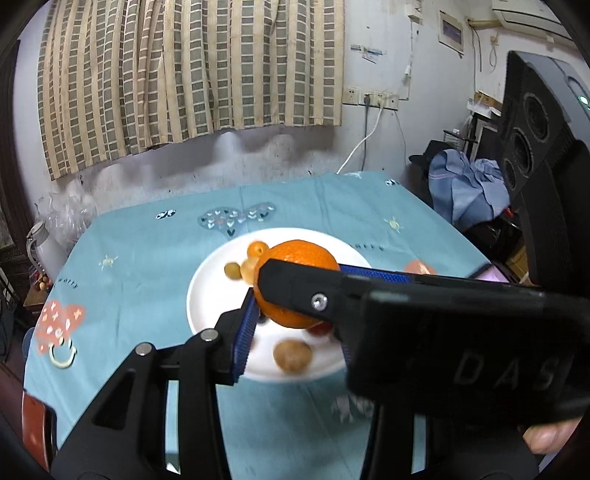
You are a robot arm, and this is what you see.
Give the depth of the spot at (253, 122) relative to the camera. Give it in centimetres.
81.2 cm from the camera.

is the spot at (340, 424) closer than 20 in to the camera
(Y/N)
Y

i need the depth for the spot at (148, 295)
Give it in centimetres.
Roughly 29.3 cm.

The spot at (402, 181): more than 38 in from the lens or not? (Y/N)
Y

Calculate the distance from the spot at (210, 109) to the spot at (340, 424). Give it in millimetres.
About 957 mm, straight-line.

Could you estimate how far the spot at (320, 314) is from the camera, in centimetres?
I'd estimate 6.8 cm.

